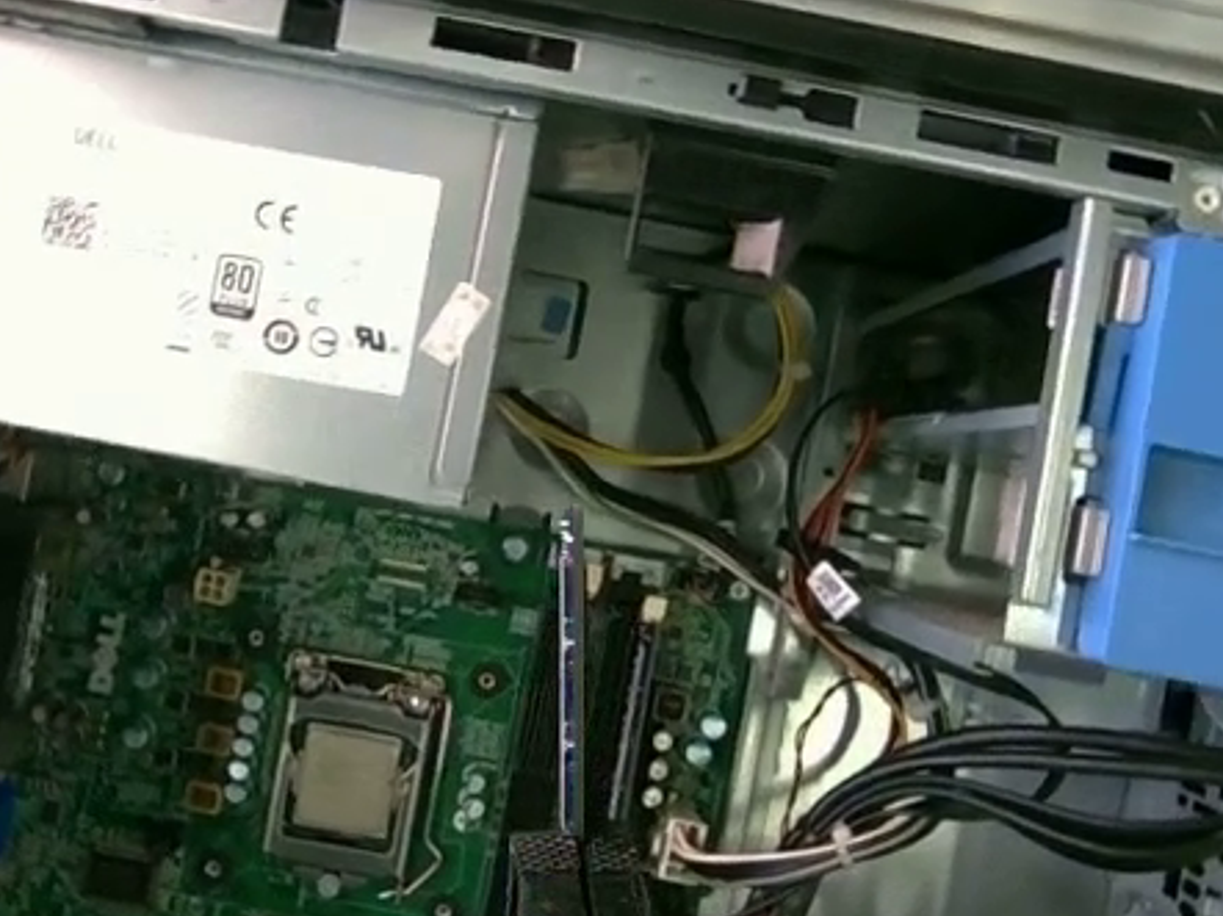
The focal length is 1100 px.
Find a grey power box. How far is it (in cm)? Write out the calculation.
Position in the image: (225, 258)
Endpoints: (130, 444), (203, 55)
Size in pixels = sqrt((203 - 130)**2 + (444 - 55)**2) = 396 px
True size ~ 7.6 cm
Depth = focal length * true size / size in pixels = 1100 * 7.6 / 396 = 21.1 cm
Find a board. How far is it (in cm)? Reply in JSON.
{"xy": [236, 643], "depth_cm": 35.0}
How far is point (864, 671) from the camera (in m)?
0.33
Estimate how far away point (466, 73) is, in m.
0.20
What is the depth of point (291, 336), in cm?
21.0
